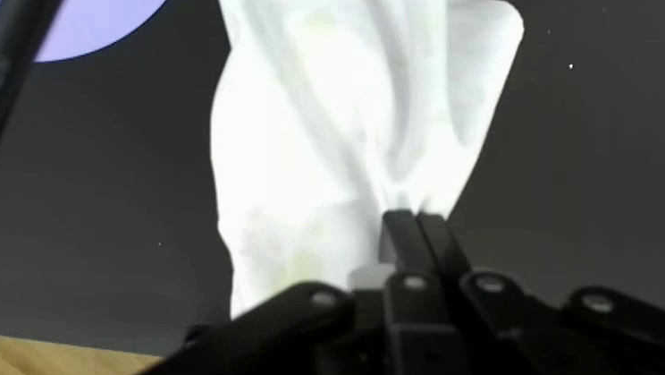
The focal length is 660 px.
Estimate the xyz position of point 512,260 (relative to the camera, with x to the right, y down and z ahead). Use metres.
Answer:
(0.143, 0.059, 0.534)

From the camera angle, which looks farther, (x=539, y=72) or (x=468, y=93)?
(x=539, y=72)

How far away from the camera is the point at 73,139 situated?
1.497ft

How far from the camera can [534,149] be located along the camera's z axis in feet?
1.565

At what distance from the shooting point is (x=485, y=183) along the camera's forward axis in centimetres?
49.2

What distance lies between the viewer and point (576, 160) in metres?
0.483

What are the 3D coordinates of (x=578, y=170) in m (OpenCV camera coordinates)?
(0.179, -0.012, 0.488)

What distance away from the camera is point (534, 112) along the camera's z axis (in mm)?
460

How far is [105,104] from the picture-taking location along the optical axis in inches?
17.43

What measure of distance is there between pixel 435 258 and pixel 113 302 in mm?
458

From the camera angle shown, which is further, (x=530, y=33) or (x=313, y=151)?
(x=530, y=33)

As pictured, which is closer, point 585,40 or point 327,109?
point 327,109

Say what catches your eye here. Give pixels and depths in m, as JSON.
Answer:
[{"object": "white cloth", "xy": [332, 106], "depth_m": 0.180}]

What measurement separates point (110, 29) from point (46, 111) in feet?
0.266

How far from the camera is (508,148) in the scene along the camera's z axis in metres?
0.475

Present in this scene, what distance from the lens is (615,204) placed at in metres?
0.507

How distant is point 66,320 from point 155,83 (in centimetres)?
24.3

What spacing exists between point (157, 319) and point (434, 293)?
469mm
